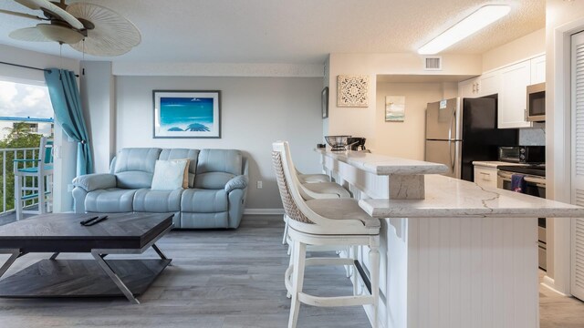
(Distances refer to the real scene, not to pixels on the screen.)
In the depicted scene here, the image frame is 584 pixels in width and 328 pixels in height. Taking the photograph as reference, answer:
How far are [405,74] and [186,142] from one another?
331 cm

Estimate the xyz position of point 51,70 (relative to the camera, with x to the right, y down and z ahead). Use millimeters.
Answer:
(-3255, -1266, 4254)

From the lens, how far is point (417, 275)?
1328mm

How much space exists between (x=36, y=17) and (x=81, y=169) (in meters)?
2.96

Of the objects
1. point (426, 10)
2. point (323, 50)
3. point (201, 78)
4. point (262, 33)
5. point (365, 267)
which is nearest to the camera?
point (365, 267)

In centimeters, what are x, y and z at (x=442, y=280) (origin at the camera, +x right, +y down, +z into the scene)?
(63, 49, 133)

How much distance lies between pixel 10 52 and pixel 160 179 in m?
2.39

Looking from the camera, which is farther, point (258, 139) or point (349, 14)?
point (258, 139)

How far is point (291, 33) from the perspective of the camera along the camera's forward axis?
340 centimetres

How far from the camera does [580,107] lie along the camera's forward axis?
217cm

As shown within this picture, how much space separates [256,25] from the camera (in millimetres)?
3184

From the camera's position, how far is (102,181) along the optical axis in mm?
4078

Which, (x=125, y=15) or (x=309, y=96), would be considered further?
(x=309, y=96)

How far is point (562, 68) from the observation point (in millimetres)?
2252

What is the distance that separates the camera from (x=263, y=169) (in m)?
4.88

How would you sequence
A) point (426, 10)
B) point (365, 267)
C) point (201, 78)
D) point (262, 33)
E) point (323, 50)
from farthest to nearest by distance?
point (201, 78) → point (323, 50) → point (262, 33) → point (426, 10) → point (365, 267)

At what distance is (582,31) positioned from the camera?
7.05 feet

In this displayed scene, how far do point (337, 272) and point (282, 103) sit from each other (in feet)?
9.69

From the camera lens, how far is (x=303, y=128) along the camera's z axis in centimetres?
487

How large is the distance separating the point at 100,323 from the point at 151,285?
487 millimetres

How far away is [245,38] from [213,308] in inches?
112

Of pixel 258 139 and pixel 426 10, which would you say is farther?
pixel 258 139

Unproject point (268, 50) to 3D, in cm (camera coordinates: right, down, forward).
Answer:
(-30, -147, 407)
